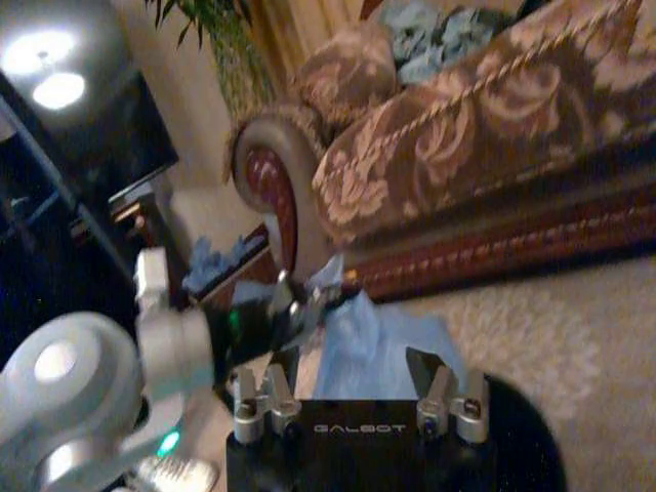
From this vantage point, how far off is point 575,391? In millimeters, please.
610 mm
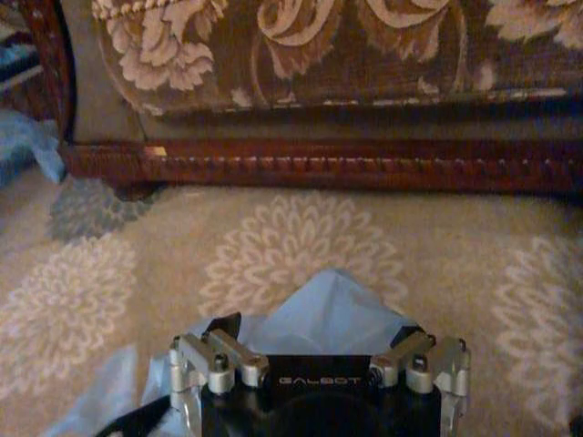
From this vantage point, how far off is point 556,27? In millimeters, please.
400 mm
